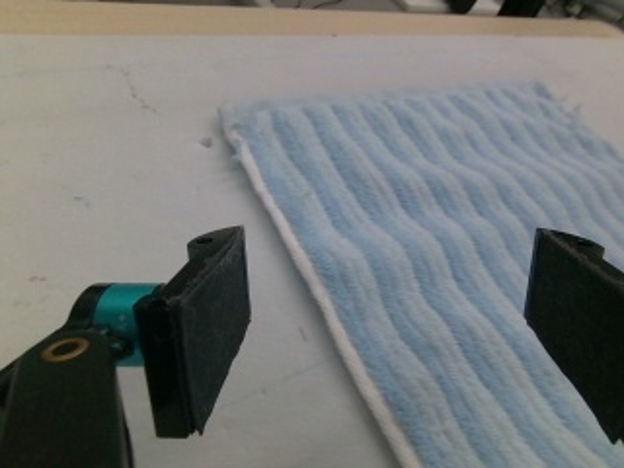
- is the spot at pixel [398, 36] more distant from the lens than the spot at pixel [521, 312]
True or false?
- true
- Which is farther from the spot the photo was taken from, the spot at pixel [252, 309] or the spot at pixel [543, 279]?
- the spot at pixel [252, 309]
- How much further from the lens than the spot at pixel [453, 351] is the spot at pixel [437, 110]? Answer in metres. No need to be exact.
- 0.11 meters
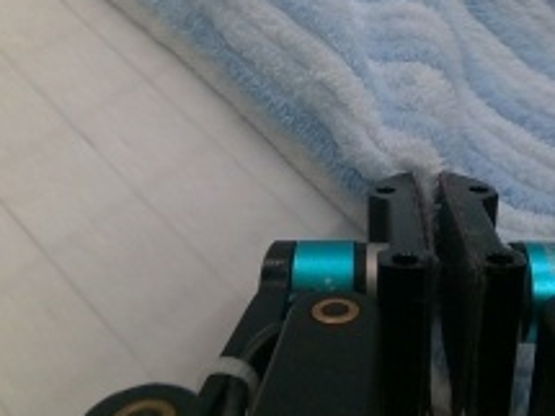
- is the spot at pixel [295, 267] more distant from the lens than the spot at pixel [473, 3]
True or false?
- false
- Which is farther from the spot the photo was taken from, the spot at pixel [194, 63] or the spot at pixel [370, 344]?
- the spot at pixel [194, 63]
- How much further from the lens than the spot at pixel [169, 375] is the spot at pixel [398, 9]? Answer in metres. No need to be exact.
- 0.03 meters
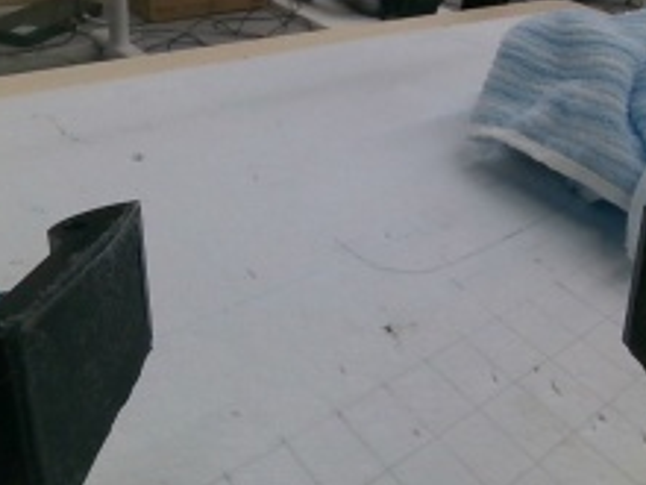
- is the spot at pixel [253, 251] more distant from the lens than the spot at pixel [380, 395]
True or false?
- true
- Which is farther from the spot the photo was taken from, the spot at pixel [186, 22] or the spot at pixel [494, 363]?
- the spot at pixel [186, 22]
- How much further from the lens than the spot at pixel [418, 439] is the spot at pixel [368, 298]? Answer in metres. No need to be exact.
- 0.05 meters
